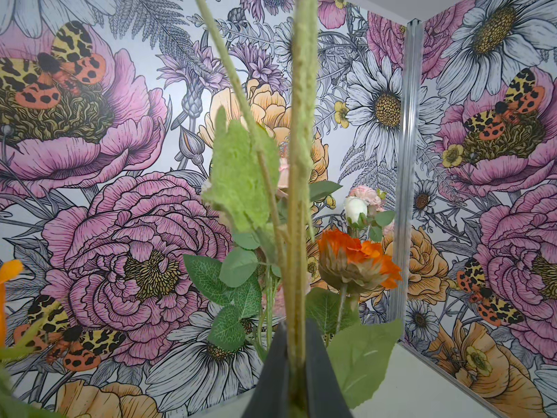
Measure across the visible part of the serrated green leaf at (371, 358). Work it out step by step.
Physical size ≈ 5.5 cm
Edge pixels: (359, 324), (381, 382)
Size in pixels = √((381 − 359)² + (382 − 324)²) = 62 px
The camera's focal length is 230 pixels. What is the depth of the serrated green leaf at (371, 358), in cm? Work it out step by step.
Depth = focal length × physical size ÷ size in pixels = 230 × 5.5 ÷ 62 = 20.4 cm
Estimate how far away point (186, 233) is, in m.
0.495
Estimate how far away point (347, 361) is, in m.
0.205
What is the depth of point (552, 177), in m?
0.493
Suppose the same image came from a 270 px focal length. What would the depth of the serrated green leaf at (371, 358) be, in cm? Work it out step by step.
Depth = focal length × physical size ÷ size in pixels = 270 × 5.5 ÷ 62 = 24.0 cm
